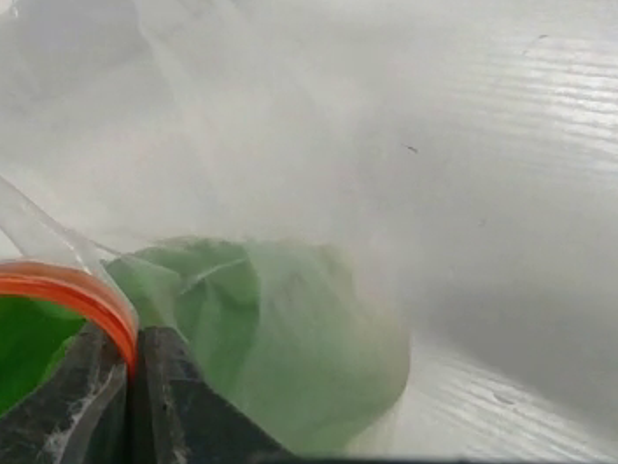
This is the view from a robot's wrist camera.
From where the camera is, is point (449, 324) the more distant one compared to point (41, 457)?
[1] No
[2] Yes
[2] Yes
How much distance lies between point (41, 457) and point (449, 324), point to point?
[1] 117.4 cm
[2] 60.4 cm
[3] 228.3 cm
[4] 31.1 cm
[4] 31.1 cm
How far into the scene is point (601, 232), counting from the camera?
[1] 33.5 cm
[2] 64.1 cm
[1] 33.5 cm
At what distance from the camera does point (49, 410) appear?
[1] 9.2 cm
[2] 6.5 cm
[1] 9.2 cm
Camera distance of point (478, 2)?
[1] 76.3 cm
[2] 36.3 cm
[2] 36.3 cm
Work out how far point (69, 112) is from the camera's viewpoint.
[1] 36.3 cm
[2] 54.4 cm
[1] 36.3 cm
